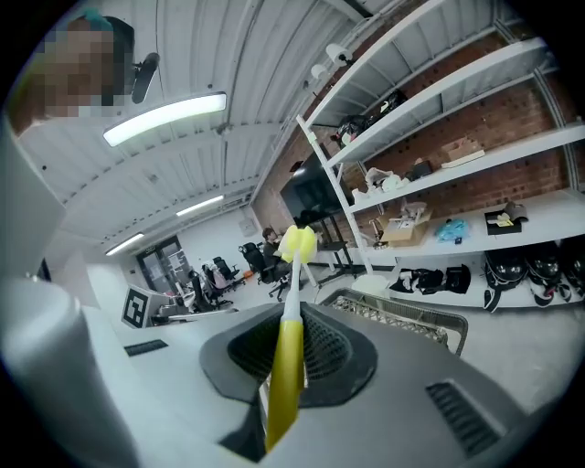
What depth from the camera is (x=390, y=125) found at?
627 mm

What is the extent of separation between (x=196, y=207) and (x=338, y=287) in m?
3.480

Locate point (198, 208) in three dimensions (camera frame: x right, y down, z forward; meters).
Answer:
(-2.914, -0.799, 3.770)

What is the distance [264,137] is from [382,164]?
2.160 metres

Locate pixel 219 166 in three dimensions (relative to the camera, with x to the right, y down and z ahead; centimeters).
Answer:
(-151.9, -140.8, 251.2)

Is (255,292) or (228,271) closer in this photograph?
(255,292)

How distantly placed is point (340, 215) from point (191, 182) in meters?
3.022

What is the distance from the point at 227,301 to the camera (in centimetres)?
307.7

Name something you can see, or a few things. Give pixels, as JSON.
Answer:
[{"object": "brush handle", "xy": [285, 366]}]

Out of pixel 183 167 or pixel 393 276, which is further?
pixel 183 167

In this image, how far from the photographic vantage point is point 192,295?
191.6cm

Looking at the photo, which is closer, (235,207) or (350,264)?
(350,264)

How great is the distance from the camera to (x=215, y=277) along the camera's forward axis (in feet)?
9.449

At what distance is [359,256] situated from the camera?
192.8 cm

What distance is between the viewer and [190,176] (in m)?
2.289

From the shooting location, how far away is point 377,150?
3.603ft

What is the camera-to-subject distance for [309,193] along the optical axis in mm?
1680

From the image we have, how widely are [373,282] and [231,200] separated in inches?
172.63
